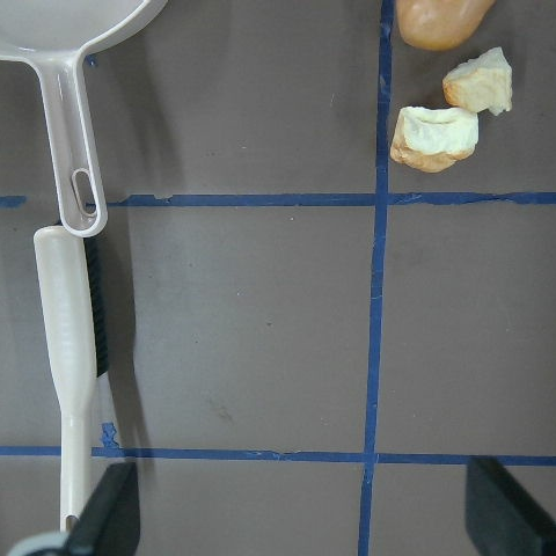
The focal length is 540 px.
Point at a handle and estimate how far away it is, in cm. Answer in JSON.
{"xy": [61, 75], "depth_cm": 36.4}
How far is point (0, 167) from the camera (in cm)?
45.6
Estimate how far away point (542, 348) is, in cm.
47.0
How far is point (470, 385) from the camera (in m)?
0.482
